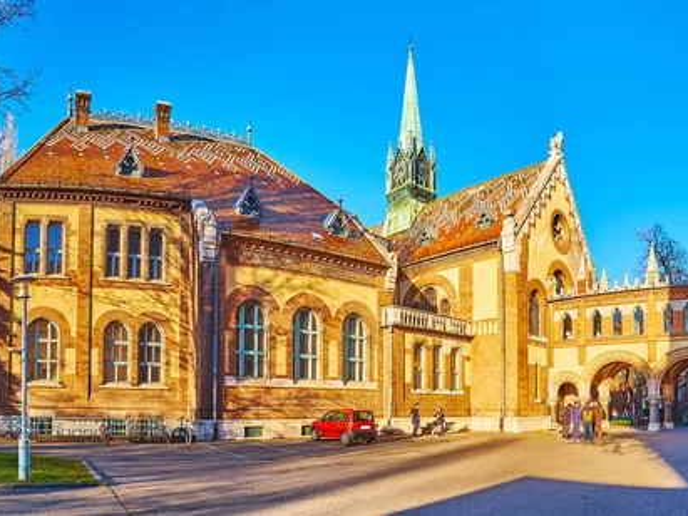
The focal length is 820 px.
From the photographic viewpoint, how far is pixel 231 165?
1512 inches

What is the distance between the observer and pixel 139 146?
3578cm

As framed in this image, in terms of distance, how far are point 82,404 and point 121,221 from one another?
6.71 meters

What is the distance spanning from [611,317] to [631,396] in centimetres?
2171

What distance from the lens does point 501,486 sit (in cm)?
1665

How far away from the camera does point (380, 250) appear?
38.1 metres

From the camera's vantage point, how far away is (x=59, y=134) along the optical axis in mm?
34114

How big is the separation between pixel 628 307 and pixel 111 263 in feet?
78.3

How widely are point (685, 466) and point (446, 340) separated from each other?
18.7 meters

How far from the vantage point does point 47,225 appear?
30.2 m

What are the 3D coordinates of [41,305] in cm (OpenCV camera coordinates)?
(-1062, 167, 2953)

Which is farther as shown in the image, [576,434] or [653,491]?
[576,434]

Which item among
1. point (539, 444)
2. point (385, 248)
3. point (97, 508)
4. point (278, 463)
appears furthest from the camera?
point (385, 248)

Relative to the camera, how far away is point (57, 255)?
3029 cm

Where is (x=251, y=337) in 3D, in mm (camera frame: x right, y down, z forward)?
(-3573, 3095, 32323)

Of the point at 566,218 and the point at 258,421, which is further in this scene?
the point at 566,218

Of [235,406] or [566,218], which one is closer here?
[235,406]

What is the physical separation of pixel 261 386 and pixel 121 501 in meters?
17.5

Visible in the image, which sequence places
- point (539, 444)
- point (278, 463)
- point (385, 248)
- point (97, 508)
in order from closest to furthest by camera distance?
point (97, 508)
point (278, 463)
point (539, 444)
point (385, 248)

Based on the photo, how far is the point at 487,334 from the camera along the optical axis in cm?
3888

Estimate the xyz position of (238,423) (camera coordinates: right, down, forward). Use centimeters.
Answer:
(-391, 613, 3092)

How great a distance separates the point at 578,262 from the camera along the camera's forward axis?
44.1 meters

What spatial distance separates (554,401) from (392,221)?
717 inches
